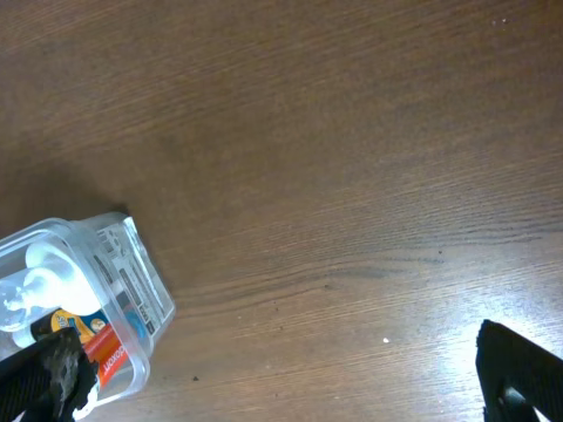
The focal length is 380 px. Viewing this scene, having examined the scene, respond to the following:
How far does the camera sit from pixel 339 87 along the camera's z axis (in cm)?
30.1

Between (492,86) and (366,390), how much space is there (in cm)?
27.9

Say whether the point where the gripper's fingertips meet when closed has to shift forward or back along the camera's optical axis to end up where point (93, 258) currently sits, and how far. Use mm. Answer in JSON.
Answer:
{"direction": "forward", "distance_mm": 158}

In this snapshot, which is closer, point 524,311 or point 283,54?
point 283,54

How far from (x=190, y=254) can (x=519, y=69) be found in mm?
301

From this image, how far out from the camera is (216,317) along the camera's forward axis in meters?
0.349

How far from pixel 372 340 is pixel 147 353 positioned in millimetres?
192

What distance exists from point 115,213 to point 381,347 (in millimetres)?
264

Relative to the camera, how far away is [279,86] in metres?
0.304

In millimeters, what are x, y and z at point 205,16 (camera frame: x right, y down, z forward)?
(-60, -154, 298)

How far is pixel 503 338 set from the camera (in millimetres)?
86

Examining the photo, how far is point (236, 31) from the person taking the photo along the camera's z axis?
29.8 cm

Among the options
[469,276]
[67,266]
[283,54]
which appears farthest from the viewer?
[469,276]

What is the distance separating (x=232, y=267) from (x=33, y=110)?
22.4 centimetres

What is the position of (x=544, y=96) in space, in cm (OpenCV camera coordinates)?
(19.7, -8.6, 29.1)

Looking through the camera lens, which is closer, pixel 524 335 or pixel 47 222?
pixel 47 222

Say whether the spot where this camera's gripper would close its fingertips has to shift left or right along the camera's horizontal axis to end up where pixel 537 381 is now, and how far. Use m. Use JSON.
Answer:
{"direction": "right", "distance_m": 0.054}

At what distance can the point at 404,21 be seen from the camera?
11.35 inches

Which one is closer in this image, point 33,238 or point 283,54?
point 33,238

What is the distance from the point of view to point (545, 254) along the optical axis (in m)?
0.315

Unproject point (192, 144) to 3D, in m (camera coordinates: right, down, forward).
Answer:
(-0.075, -0.056, 0.319)

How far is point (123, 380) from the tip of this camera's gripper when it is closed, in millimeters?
220

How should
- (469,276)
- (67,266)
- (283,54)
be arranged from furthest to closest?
1. (469,276)
2. (283,54)
3. (67,266)

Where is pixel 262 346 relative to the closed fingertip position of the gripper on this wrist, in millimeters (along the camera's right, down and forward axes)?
(-14, 91, 256)

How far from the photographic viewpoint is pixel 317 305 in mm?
339

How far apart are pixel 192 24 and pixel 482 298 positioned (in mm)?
329

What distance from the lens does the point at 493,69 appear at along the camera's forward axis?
29.0 centimetres
